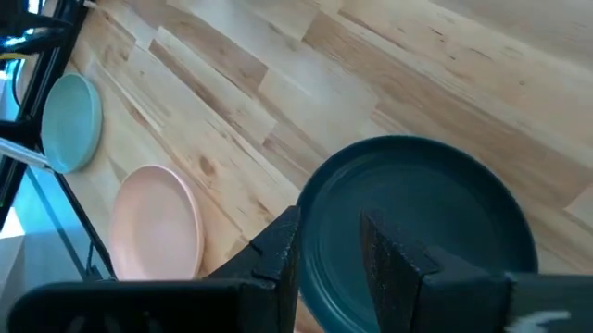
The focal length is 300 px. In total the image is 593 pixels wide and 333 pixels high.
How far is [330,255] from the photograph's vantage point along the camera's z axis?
301 mm

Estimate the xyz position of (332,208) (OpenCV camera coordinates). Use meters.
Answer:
(0.030, 0.041, 0.299)

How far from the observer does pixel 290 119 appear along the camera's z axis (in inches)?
13.48

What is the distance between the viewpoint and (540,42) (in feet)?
0.771

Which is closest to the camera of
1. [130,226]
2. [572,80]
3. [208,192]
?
[572,80]

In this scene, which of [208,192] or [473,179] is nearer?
[473,179]

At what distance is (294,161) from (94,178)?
41.6 centimetres

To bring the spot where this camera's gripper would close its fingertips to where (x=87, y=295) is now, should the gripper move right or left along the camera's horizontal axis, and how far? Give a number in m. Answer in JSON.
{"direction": "left", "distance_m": 0.035}

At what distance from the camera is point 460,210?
0.819 ft

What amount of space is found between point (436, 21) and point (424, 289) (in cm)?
28.2

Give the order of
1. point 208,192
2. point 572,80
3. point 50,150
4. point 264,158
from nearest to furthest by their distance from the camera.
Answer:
point 572,80 → point 264,158 → point 208,192 → point 50,150

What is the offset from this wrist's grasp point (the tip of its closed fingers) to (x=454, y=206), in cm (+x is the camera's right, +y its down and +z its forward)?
(11.8, 1.5, 14.4)

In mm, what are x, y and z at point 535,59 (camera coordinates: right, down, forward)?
(185, -85, 236)

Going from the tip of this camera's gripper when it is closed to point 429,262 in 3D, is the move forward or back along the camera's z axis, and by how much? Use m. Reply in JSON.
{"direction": "back", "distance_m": 0.044}

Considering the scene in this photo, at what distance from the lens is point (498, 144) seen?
0.246 m

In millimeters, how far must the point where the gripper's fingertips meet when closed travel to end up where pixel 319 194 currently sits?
188

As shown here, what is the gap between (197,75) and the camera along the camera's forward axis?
41.8cm

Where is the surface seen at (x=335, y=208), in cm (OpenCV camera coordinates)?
(3.3, 4.1, 29.8)

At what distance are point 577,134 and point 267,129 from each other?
282mm

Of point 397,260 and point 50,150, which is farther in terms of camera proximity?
point 50,150

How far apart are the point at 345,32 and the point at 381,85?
0.072 m

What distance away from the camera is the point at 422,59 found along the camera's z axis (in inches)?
10.89

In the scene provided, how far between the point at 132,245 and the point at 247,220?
22.5cm

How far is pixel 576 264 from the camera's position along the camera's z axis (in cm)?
21.9

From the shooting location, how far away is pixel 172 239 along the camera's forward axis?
16.64 inches

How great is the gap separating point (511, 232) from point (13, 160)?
90.6cm

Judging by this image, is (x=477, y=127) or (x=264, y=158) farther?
(x=264, y=158)
